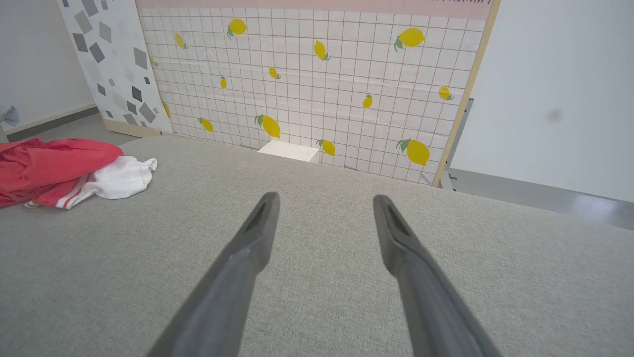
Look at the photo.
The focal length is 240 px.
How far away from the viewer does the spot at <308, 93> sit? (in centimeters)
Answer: approximately 90.0 cm
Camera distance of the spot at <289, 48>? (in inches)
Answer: approximately 33.1 in
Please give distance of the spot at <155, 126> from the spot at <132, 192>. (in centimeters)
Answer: approximately 112.6 cm
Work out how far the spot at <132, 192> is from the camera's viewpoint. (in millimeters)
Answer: approximately 346 mm
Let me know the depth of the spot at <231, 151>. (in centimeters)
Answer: approximately 48.9 cm
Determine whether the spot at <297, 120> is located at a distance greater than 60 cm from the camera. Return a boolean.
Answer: true
